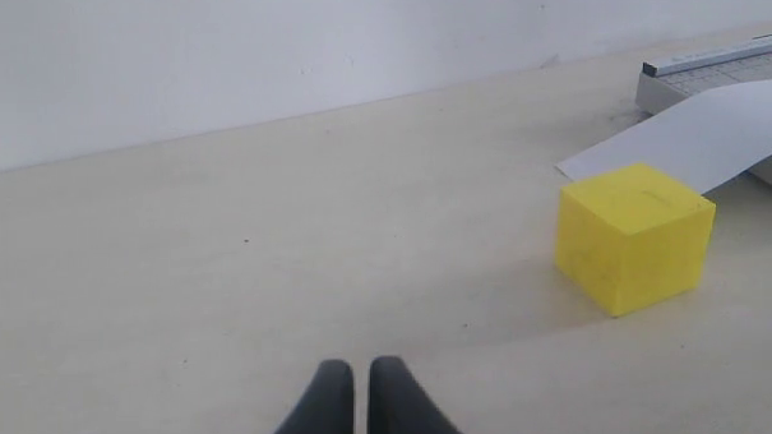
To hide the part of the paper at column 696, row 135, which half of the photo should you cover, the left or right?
right
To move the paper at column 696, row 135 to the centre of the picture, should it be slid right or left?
left
